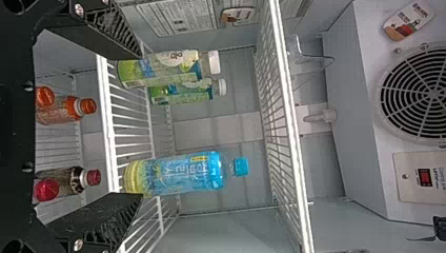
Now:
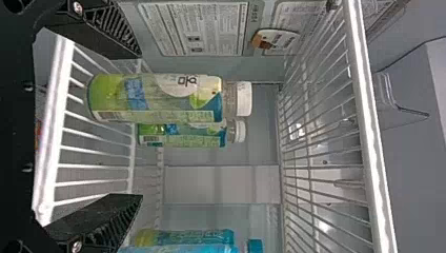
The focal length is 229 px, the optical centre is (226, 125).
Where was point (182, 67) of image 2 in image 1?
[174, 44]
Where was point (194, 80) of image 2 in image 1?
[180, 54]
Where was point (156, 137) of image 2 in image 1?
[163, 97]
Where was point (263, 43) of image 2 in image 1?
[229, 18]
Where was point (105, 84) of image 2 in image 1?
[126, 65]
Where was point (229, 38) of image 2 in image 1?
[204, 18]
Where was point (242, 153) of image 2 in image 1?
[231, 105]
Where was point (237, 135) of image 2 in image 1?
[220, 89]
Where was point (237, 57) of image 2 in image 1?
[214, 30]
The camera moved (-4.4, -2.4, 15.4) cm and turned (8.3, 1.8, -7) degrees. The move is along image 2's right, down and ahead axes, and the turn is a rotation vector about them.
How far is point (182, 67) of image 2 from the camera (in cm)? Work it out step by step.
Same point in image 1: (174, 44)
Lens distortion: small
Corrected for the turn = (174, 44) rotated by (-8.3, -1.8, 7) degrees = (177, 73)
Disparity in y = 73 - 67 = 6 px, too small to triangulate
Depth by eye: about 46.0 cm
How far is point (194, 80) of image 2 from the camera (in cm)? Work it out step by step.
Same point in image 1: (180, 54)
Lens distortion: small
Corrected for the turn = (180, 54) rotated by (-8.3, -1.8, 7) degrees = (181, 83)
Disparity in x = 181 - 194 = -13 px
Pixels from centre = 181 - 226 = -45 px
Depth = (focal length * move right - pixels from centre * move ahead) / disparity = (229 * (-4.4) - (-45) * 15.4) / (-13) = (-1007.6 - (-693)) / (-13) = -314.6 / (-13) = 24.2 cm
